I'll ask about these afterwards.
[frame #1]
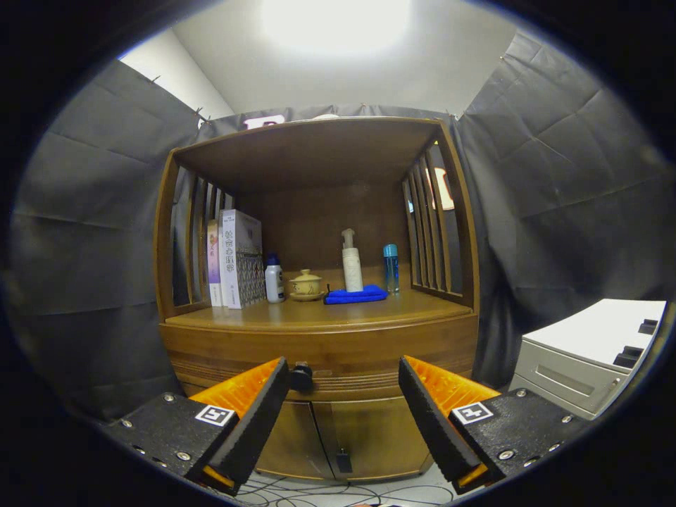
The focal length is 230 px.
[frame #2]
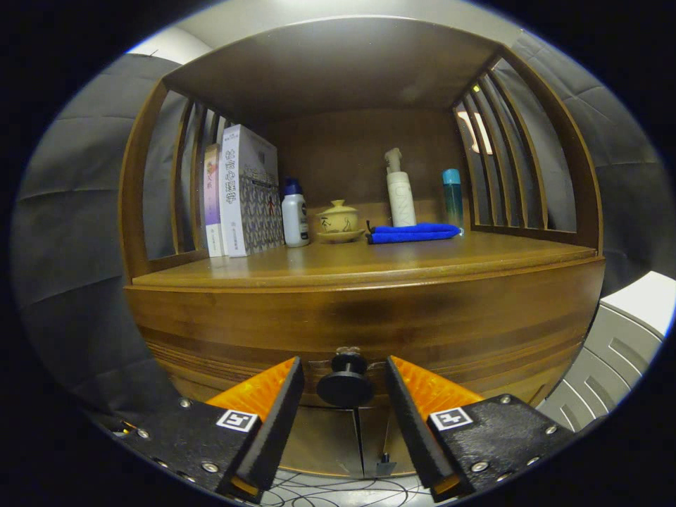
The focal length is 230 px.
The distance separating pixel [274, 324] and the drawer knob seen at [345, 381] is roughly 75mm.
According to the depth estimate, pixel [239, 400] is 81mm from the camera.
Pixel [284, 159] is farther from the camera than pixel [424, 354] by 338mm.
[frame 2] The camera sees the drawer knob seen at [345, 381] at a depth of 116mm.
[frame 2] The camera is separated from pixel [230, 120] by 417mm.
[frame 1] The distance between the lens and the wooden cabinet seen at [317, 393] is 289mm.
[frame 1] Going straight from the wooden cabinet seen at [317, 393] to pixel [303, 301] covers 273mm.
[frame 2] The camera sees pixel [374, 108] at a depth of 446mm.
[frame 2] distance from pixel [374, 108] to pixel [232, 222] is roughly 444mm
